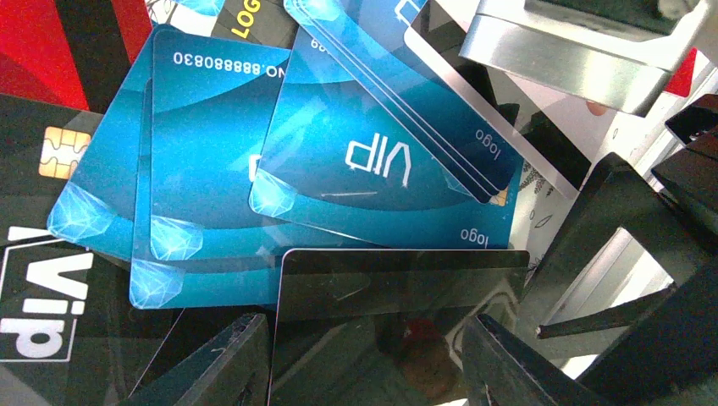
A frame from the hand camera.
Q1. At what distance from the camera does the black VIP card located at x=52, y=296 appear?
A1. Around 3 inches

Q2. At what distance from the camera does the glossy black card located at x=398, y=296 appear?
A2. Around 4 inches

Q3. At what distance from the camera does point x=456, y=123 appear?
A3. Around 5 inches

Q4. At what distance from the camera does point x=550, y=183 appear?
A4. Around 5 inches

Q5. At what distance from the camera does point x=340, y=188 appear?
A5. Around 4 inches

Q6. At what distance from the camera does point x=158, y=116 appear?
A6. Around 3 inches

